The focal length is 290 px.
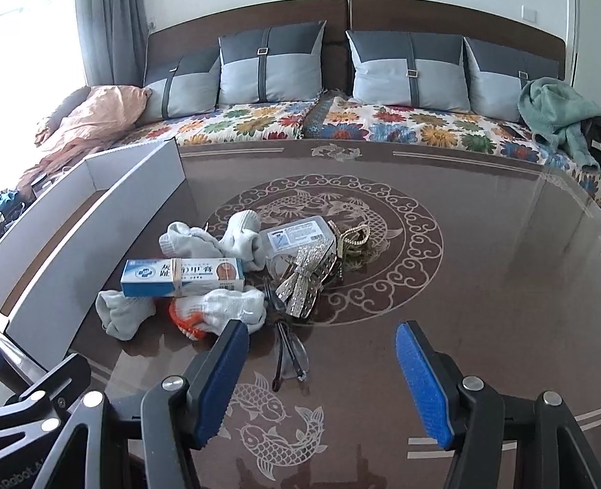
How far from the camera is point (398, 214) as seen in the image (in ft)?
1.444

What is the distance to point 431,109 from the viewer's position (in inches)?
44.53

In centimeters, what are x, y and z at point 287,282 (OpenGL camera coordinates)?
(-1.3, -4.0, -30.0)

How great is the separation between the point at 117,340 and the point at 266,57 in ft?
4.561

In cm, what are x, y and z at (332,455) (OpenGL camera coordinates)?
(2.4, -17.8, -19.9)

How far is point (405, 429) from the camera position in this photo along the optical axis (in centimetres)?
20.7

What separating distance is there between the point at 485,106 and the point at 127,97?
1.871m

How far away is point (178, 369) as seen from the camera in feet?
0.897

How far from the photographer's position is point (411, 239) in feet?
1.289

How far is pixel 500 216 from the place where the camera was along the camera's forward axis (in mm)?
416

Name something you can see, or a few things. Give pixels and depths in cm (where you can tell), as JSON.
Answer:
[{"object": "blue-and-white carton", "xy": [183, 276], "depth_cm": 30.2}, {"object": "long white cardboard box", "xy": [93, 219], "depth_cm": 35.3}, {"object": "brown patterned table", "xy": [481, 305], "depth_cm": 29.4}, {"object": "clear plastic case", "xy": [299, 236]}, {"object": "floral cover", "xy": [362, 122], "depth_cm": 96.1}, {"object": "orange-cuffed glove", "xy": [225, 309], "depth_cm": 27.6}]

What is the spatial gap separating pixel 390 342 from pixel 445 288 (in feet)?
0.345

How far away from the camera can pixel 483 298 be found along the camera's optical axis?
0.299 metres

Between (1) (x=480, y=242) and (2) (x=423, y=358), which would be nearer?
(2) (x=423, y=358)

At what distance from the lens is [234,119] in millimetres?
1193

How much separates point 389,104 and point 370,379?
124.3 cm

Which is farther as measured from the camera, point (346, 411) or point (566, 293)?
point (566, 293)

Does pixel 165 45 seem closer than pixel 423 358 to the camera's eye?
No
